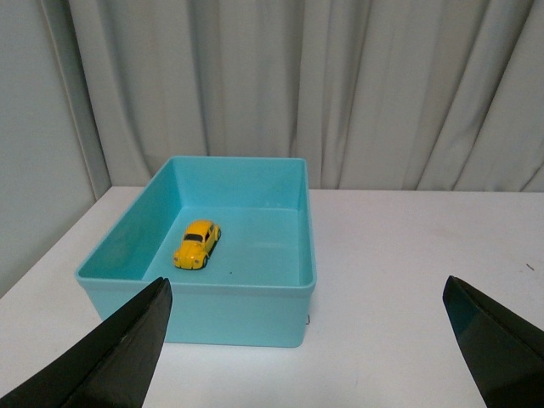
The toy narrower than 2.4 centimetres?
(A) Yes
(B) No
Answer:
B
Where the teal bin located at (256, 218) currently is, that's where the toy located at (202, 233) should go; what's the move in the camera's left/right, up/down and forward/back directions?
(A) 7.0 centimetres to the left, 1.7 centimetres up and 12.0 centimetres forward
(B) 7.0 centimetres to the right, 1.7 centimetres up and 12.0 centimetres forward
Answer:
B
